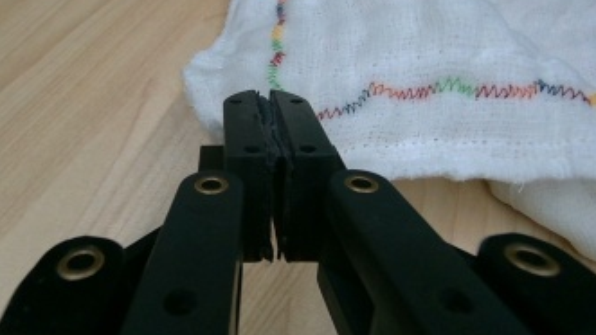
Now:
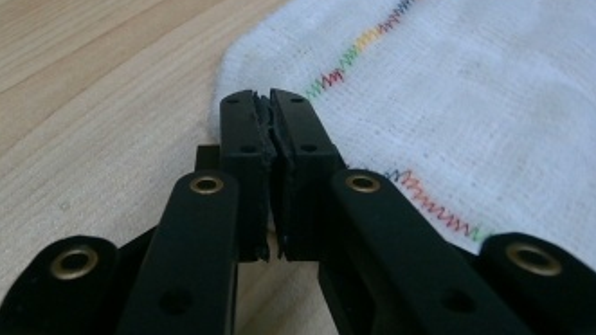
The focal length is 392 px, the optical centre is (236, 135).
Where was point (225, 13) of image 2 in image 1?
[4, 99]
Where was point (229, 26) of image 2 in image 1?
[7, 108]
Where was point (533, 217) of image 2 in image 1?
hidden
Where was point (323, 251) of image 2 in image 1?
on the gripper
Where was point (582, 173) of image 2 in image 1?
hidden
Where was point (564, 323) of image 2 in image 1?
on the gripper
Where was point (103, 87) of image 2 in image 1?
out of view
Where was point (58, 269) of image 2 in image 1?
on the gripper
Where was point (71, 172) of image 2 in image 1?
out of view
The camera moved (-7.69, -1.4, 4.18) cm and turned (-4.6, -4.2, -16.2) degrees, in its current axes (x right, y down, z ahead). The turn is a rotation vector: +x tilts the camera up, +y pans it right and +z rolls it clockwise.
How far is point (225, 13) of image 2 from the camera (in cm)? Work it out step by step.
Same point in image 1: (4, 99)
Lens distortion: small
Corrected for the turn = (4, 99) rotated by (4.6, 4.2, 16.2) degrees = (60, 11)
Disparity in x = 60 - 225 = -165 px
Pixels from centre = 60 - 236 = -176 px
Depth = (focal length · move right - pixels from centre · move ahead) / disparity = (392 · (-7.69) - (-176) · 4.18) / (-165) = (-3014.48 - (-735.68)) / (-165) = -2278.8 / (-165) = 13.8 cm
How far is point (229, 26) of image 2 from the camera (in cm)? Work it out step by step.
Same point in image 1: (7, 108)
Lens distortion: small
Corrected for the turn = (7, 108) rotated by (4.6, 4.2, 16.2) degrees = (61, 20)
Disparity in x = 61 - 229 = -168 px
Pixels from centre = 61 - 236 = -175 px
Depth = (focal length · move right - pixels from centre · move ahead) / disparity = (392 · (-7.69) - (-175) · 4.18) / (-168) = (-3014.48 - (-731.5)) / (-168) = -2282.98 / (-168) = 13.6 cm
